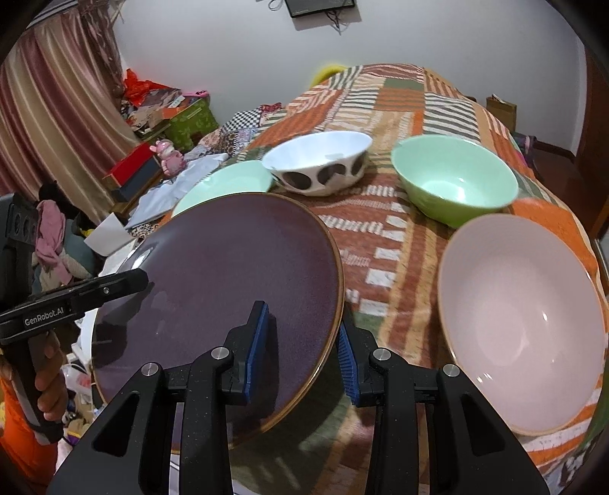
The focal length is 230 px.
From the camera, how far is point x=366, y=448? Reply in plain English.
From the lens, point x=366, y=448 is about 0.093 m away.
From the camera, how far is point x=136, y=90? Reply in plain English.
From the lens, point x=136, y=90 is about 1.263 m away.
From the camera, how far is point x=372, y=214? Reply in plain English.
From the lens, point x=372, y=214 is about 0.222 m away.
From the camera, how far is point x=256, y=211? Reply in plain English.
From the lens, point x=256, y=211 is about 0.169 m away.
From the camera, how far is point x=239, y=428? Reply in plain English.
From the lens, point x=239, y=428 is about 0.076 m away.
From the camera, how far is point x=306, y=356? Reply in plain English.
From the lens, point x=306, y=356 is about 0.096 m away.
